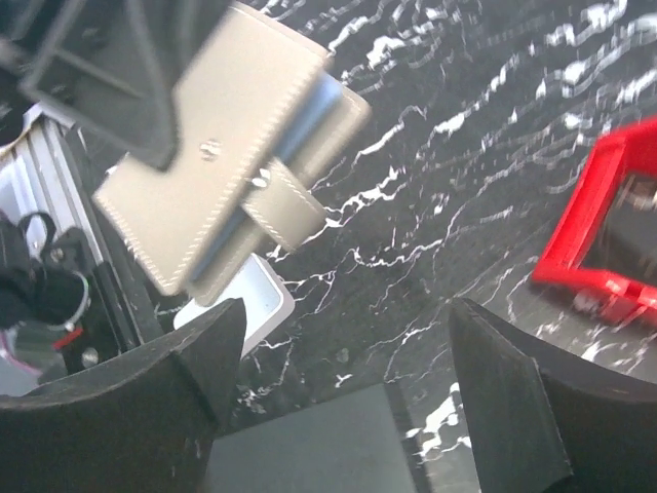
Compute the depth of the holder seen at (225, 154) in camera coordinates. Say it as you would aloud.
sixteen centimetres
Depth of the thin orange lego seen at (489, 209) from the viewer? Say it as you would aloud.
not in view
